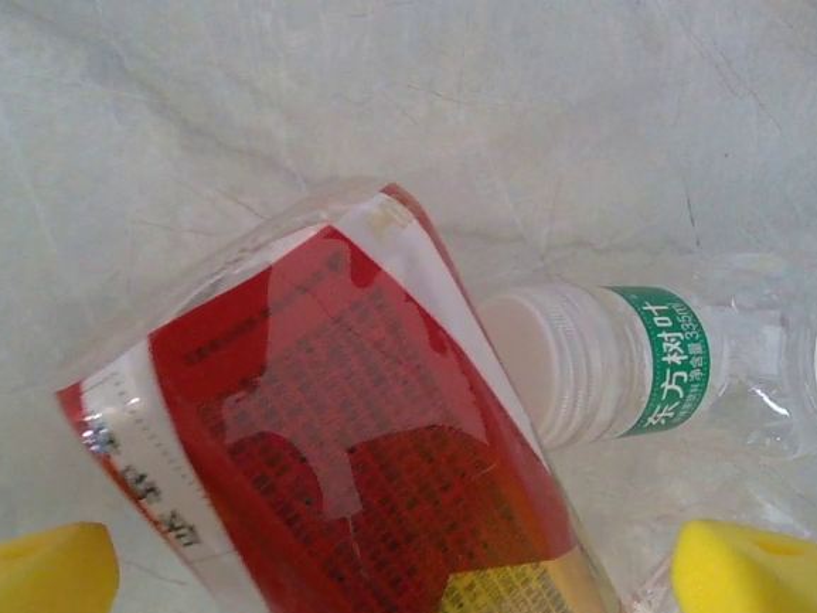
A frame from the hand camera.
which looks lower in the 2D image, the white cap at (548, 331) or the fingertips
the fingertips
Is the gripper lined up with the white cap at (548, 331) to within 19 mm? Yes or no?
no
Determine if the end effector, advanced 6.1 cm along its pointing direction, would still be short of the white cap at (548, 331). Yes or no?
no
